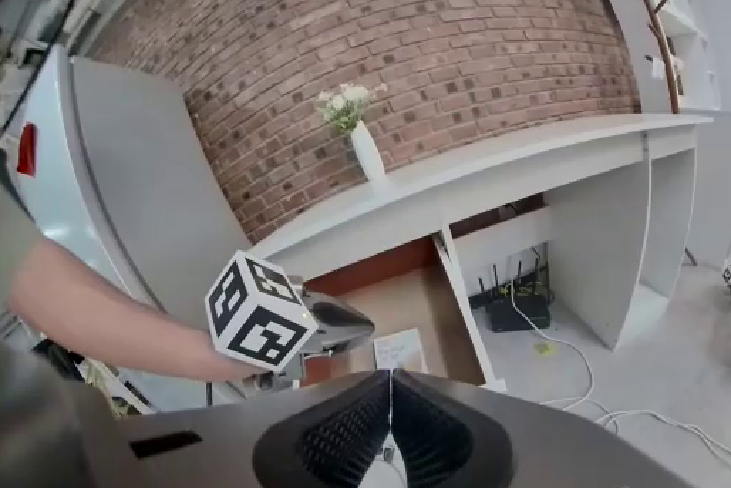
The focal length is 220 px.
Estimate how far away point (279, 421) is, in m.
0.053
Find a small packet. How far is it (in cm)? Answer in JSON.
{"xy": [401, 349], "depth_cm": 38.2}
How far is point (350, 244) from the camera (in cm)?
33.3
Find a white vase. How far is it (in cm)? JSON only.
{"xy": [366, 150], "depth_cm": 64.9}
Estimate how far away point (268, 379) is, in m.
0.222
